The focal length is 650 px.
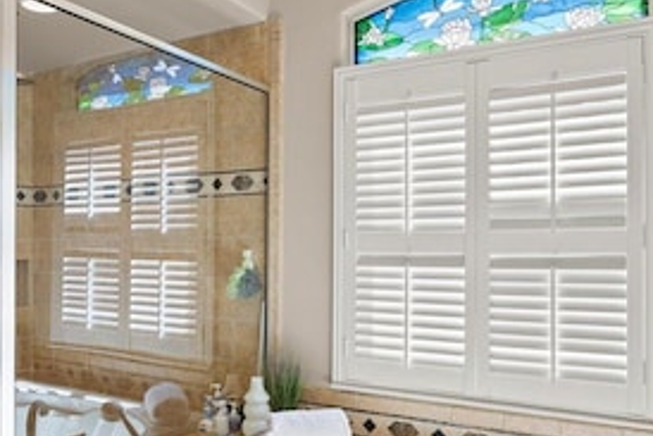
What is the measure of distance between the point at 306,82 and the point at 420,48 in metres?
0.48

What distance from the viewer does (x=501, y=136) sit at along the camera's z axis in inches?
97.8

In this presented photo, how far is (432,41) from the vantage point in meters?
2.73

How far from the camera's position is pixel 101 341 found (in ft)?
6.74

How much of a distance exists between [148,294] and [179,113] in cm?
69

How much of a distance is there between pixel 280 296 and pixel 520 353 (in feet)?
3.28

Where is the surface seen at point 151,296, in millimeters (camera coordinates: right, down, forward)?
(-635, 284, 2250)

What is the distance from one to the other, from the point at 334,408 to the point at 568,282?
0.99 meters

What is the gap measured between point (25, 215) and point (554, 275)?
1754mm

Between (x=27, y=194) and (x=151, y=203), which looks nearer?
(x=27, y=194)

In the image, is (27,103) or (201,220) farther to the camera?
(201,220)

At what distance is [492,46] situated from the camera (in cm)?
255

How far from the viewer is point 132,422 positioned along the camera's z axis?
2187mm

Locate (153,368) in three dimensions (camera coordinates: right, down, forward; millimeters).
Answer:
(-642, 554, 2287)

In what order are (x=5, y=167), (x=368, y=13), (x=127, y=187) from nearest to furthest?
(x=5, y=167) → (x=127, y=187) → (x=368, y=13)

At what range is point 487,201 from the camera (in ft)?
8.16

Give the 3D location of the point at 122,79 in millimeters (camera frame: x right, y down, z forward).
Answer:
(-696, -459, 2171)

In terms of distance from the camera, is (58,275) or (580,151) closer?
(58,275)

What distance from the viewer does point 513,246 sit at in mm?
2436

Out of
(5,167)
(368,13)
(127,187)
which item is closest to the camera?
(5,167)

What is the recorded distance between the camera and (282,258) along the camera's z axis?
2.86m

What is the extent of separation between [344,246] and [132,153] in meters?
0.96

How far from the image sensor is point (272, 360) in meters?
2.81
